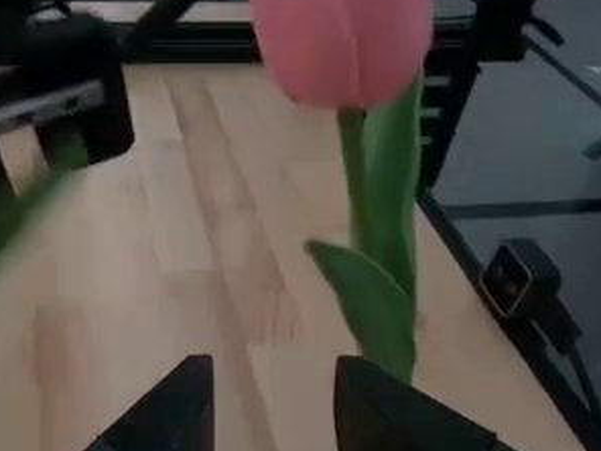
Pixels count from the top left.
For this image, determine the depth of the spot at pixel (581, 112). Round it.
about 277cm

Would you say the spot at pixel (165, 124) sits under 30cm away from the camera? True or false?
false

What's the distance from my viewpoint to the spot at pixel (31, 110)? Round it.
about 26cm

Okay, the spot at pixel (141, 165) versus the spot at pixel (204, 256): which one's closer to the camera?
the spot at pixel (204, 256)

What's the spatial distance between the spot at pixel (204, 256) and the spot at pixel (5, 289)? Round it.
about 15cm

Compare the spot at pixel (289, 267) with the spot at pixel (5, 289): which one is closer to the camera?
the spot at pixel (5, 289)

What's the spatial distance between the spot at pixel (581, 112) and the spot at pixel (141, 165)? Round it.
about 253cm

